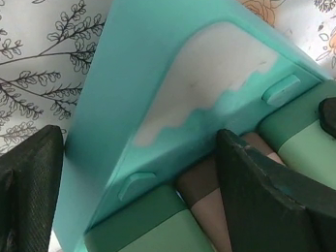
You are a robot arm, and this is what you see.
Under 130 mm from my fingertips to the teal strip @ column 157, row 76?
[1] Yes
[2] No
1
